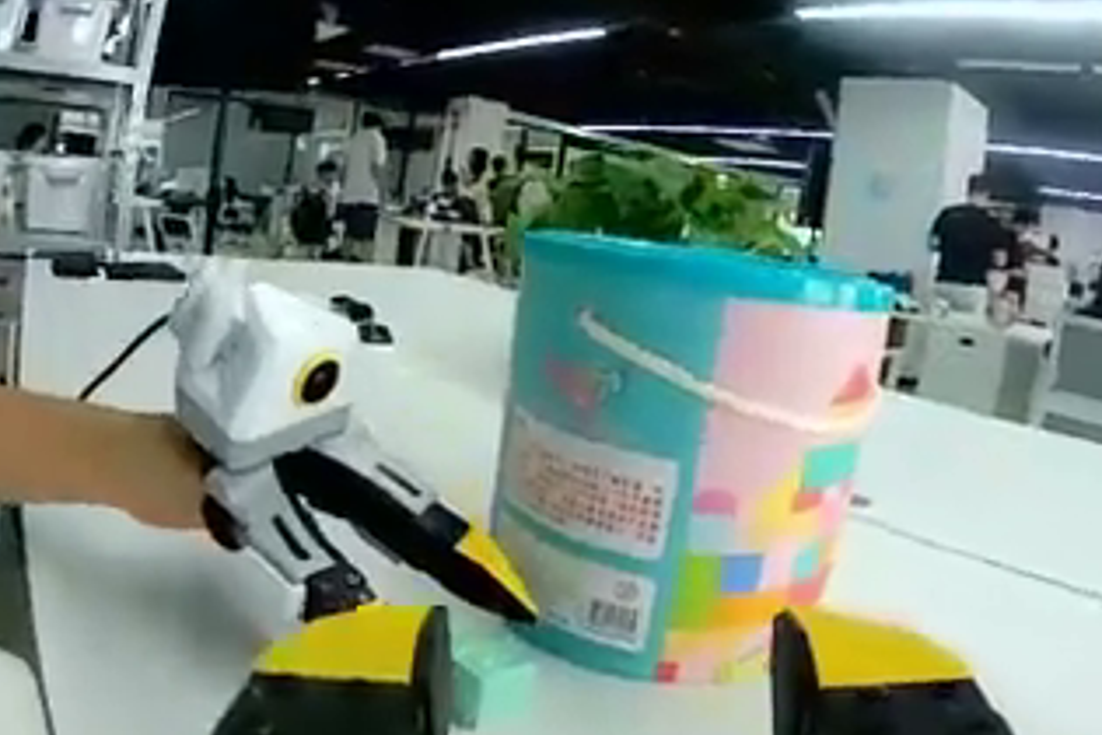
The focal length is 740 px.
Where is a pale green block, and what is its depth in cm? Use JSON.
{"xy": [498, 670], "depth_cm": 27.3}
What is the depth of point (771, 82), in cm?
560.7
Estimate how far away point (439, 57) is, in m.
5.957
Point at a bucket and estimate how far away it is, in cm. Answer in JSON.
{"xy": [690, 383], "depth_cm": 30.2}
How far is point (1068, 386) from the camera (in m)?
2.241
